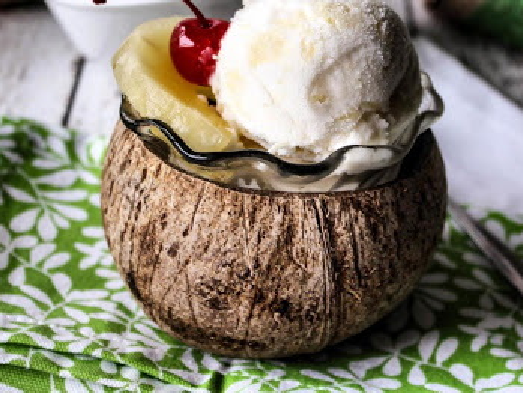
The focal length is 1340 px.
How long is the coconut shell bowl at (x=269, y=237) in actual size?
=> 107 millimeters
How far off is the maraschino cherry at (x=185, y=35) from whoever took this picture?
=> 430 millimeters
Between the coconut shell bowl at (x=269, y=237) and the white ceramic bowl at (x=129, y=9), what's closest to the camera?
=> The coconut shell bowl
